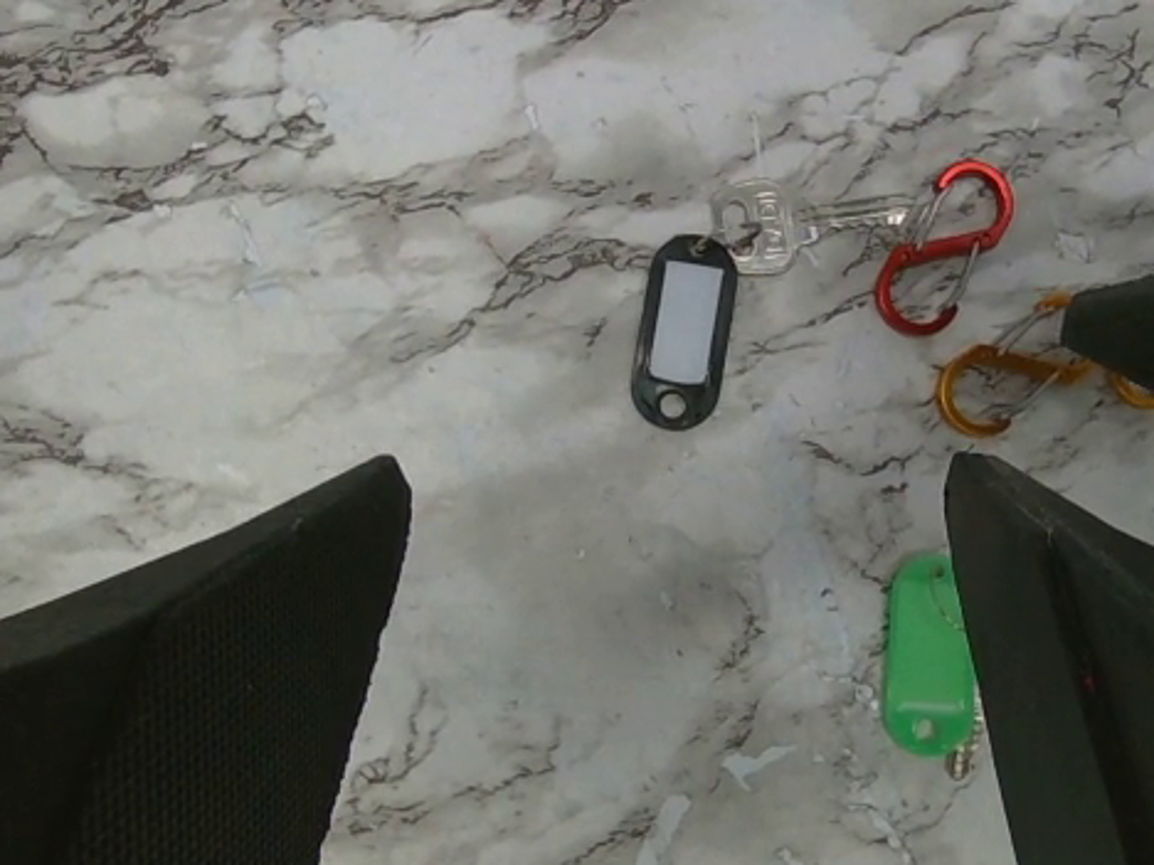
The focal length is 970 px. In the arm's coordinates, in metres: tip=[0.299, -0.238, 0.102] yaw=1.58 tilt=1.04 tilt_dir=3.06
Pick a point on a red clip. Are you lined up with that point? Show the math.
Red clip: at (970, 245)
Spot straight below the gripper: (638, 490)
Offset right in the image ≈ 0.085 m
Offset up in the image ≈ 0.062 m
Image right, in the arm's axes = (cos(yaw), sin(yaw)) = (cos(1.58), sin(1.58)) = (-0.009, 1.000)
Image up, in the arm's axes = (-sin(yaw), cos(yaw)) = (-1.000, -0.009)
Move = offset right × image right + offset up × image up = 0.085 × (-0.009, 1.000) + 0.062 × (-1.000, -0.009) = (-0.063, 0.084) m
New position = tip + move = (0.299, -0.238) + (-0.063, 0.084) = (0.236, -0.154) m
Distance to move = √((-0.063)² + 0.084²) = 0.105 m
Lined up (within 0.02 m)? 0.105 ≥ 0.02, so no
